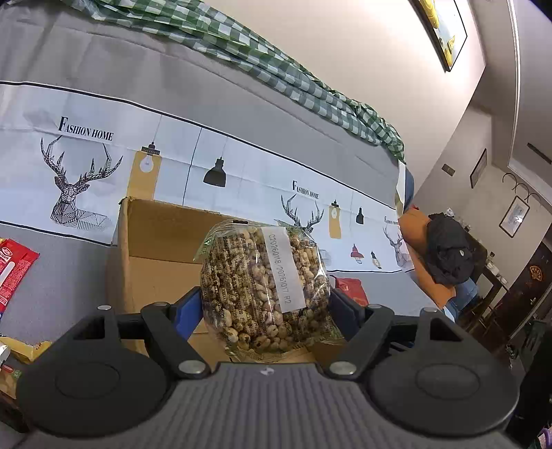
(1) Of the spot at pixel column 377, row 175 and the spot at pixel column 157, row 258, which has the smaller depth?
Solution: The spot at pixel column 157, row 258
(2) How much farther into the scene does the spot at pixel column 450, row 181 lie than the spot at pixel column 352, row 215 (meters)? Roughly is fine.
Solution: Around 1.61 m
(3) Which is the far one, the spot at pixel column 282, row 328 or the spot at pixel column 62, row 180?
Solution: The spot at pixel column 62, row 180
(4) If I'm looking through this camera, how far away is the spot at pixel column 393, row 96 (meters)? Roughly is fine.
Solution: Around 1.04 m
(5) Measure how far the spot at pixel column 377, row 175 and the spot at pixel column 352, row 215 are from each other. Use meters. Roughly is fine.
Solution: Around 0.27 m
